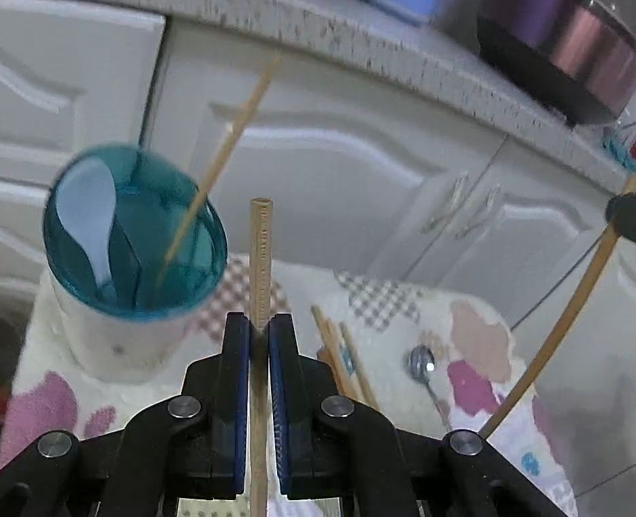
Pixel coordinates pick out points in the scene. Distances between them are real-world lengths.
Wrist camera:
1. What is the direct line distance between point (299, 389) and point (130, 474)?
Roughly 4.1 centimetres.
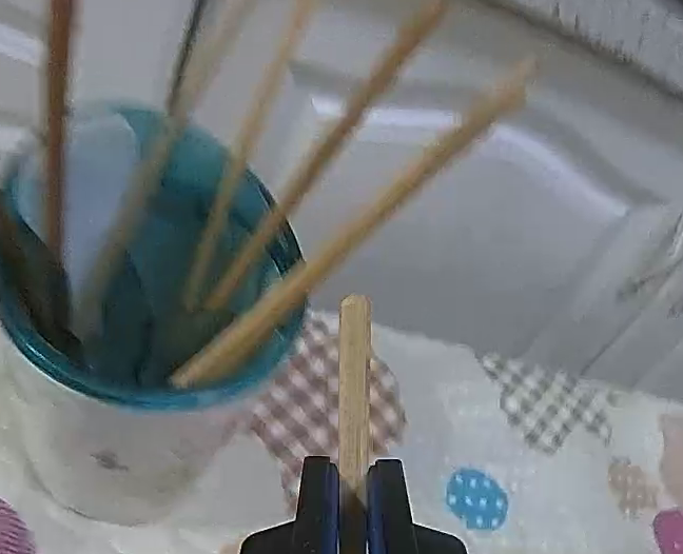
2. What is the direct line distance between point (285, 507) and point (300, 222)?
Roughly 22.9 centimetres.
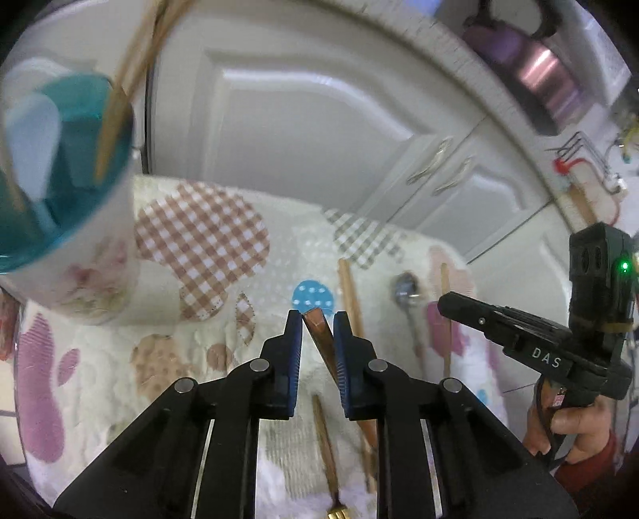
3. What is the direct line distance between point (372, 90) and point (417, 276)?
Roughly 24.3 centimetres.
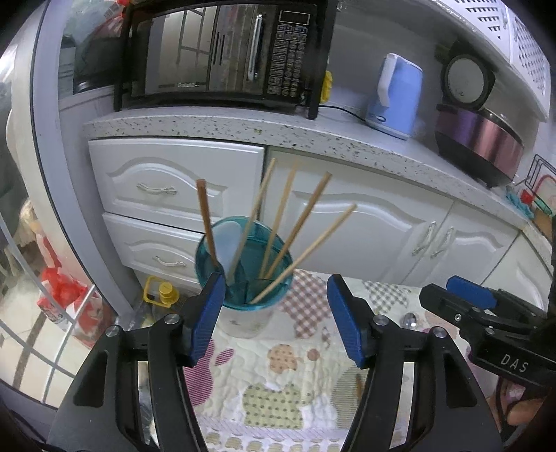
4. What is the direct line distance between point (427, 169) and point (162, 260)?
Roughly 67.1 centimetres.
